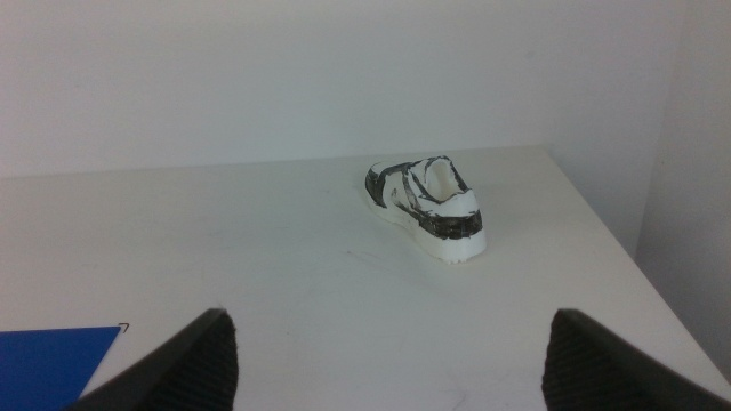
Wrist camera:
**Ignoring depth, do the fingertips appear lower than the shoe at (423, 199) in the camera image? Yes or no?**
yes

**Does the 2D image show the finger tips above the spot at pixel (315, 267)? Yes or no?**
no

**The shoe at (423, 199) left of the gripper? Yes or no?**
no

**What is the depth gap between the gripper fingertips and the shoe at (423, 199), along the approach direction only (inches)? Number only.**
12.0

